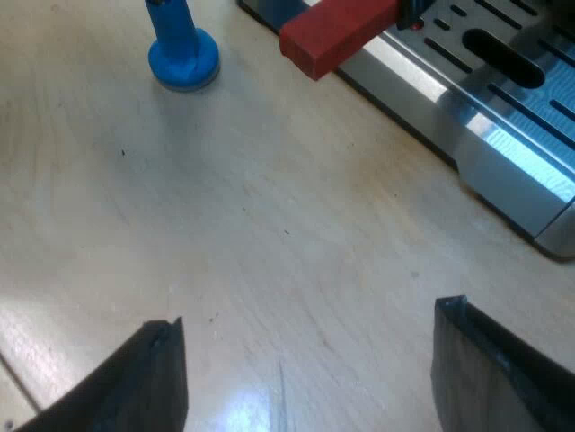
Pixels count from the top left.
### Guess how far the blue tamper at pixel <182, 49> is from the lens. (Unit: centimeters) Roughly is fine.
39 cm

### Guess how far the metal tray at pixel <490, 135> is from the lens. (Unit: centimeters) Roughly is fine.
32 cm

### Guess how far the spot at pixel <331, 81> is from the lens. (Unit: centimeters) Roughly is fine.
40 cm

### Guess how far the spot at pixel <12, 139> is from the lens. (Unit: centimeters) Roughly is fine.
40 cm

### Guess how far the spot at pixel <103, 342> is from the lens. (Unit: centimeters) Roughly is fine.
34 cm

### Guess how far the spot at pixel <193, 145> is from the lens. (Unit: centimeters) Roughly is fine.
39 cm

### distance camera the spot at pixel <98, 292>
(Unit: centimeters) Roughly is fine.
35 cm

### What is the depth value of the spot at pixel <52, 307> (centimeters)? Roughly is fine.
35 cm

